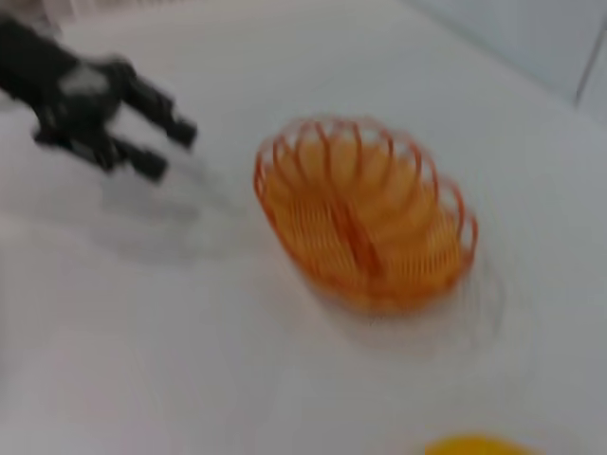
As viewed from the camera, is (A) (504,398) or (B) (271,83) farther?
(B) (271,83)

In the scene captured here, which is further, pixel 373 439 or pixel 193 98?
pixel 193 98

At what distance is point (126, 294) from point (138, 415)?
0.282 feet

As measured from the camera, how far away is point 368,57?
1.909ft

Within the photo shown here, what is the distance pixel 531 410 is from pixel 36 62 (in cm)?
34.1

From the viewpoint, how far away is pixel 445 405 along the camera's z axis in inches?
11.93

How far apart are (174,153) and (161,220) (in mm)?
81

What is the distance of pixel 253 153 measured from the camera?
467mm

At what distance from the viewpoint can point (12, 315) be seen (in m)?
0.352

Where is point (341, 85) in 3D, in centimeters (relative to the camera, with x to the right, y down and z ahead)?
(3.0, -13.5, 54.2)

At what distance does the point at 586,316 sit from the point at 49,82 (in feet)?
1.132

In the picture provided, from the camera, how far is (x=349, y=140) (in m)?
0.444

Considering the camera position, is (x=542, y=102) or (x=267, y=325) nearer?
(x=267, y=325)

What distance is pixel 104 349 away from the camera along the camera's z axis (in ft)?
1.091

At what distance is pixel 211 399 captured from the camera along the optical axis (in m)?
0.308

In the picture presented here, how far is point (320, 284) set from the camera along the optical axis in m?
0.356

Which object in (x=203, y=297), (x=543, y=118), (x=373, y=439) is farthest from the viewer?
(x=543, y=118)

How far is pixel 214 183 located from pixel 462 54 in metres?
0.302

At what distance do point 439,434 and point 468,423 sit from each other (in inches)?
0.65

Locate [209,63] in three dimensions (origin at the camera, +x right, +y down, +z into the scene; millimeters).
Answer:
(-101, -166, 578)

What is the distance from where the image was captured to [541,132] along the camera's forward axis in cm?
48.0

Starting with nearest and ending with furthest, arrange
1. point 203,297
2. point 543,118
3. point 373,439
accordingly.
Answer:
point 373,439 < point 203,297 < point 543,118

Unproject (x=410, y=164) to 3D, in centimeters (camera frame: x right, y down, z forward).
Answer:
(7.4, -4.8, 42.5)
